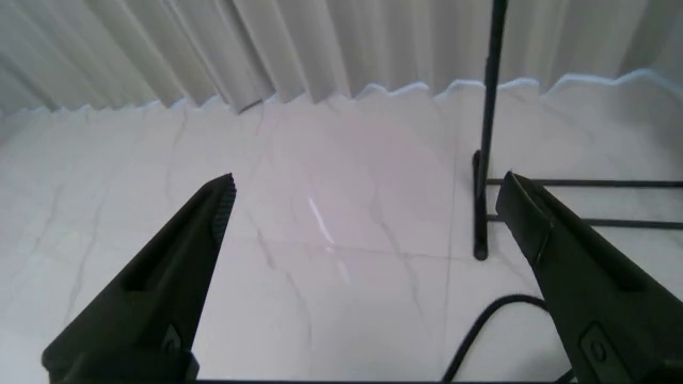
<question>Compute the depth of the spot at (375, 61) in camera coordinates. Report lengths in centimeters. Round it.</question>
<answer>around 149 cm</answer>
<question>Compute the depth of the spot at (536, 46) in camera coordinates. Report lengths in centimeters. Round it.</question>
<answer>around 128 cm</answer>
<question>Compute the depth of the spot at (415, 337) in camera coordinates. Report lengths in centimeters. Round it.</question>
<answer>around 91 cm</answer>
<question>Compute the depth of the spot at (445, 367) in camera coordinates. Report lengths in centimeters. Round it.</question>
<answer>around 86 cm</answer>
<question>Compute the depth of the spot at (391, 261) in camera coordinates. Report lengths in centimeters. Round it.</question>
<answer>around 106 cm</answer>
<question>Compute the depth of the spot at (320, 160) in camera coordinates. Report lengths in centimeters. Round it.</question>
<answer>around 139 cm</answer>
